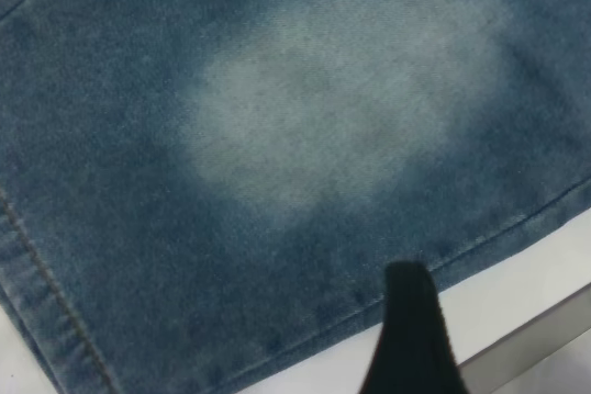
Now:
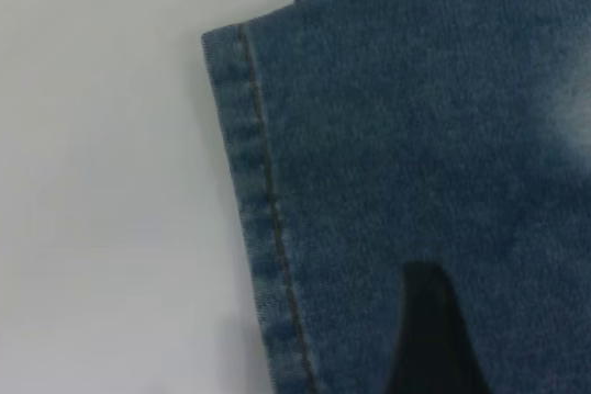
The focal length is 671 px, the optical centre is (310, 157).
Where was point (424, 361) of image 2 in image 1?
on the gripper
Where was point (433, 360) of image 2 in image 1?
on the gripper
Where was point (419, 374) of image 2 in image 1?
on the gripper
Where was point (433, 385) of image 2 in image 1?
on the gripper
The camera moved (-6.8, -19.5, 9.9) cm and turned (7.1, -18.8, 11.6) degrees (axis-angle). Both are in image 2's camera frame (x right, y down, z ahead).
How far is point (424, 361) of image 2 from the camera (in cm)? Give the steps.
Same point in image 1: it moves with the camera, so can't triangulate
Estimated depth ≈ 9.2 cm
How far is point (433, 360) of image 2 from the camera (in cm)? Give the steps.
Same point in image 1: it moves with the camera, so can't triangulate
Estimated depth ≈ 9.2 cm
